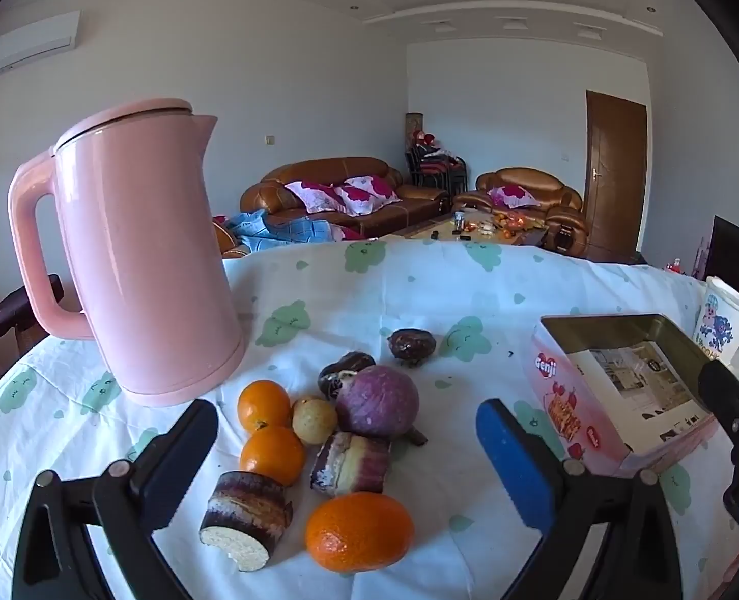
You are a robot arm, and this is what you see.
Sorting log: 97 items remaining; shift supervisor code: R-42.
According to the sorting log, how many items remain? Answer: The log states that 97 items remain.
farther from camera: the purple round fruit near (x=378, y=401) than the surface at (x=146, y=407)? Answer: no
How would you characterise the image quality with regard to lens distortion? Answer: The image shows noticeable wide-angle distortion, with straight lines appearing curved.
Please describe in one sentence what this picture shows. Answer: The picture shows an open gripper above a table with a patterned white cloth, on which a pink kettle, assorted fruit and other produce, and an open tin are arranged, with a living room containing brown leather sofas in the background.
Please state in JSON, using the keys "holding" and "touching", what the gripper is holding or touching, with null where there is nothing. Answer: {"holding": null, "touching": null}
